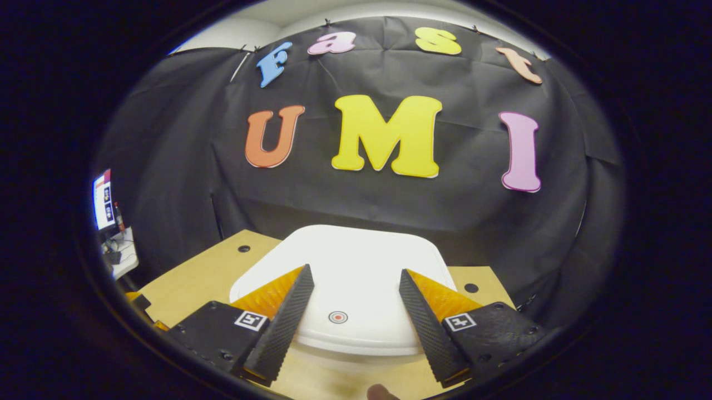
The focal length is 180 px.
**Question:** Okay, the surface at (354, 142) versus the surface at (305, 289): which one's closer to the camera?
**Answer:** surface at (305, 289)

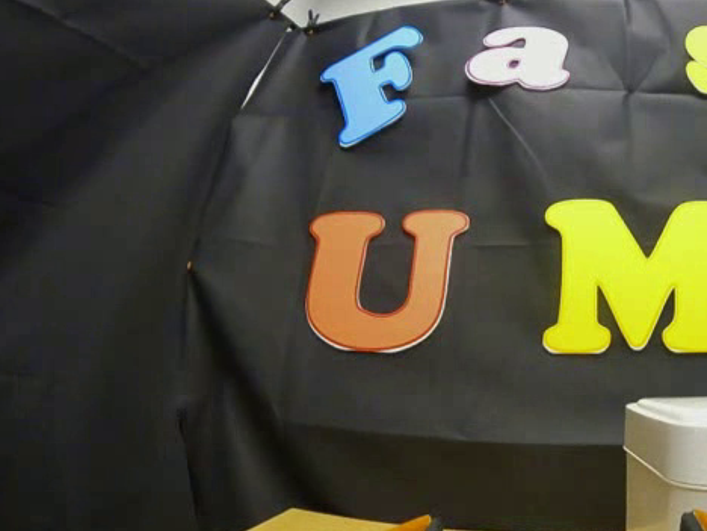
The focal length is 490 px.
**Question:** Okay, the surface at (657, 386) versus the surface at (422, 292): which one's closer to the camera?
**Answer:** surface at (657, 386)

